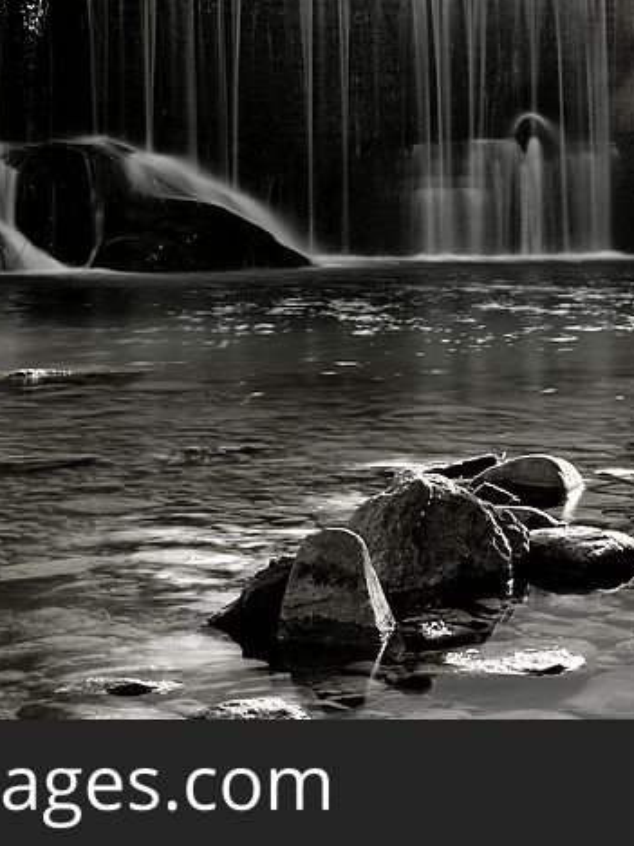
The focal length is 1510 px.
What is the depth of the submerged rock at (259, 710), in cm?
408.0
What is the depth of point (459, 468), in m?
7.328
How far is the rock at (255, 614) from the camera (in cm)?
488.3
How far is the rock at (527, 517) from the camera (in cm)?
601.6
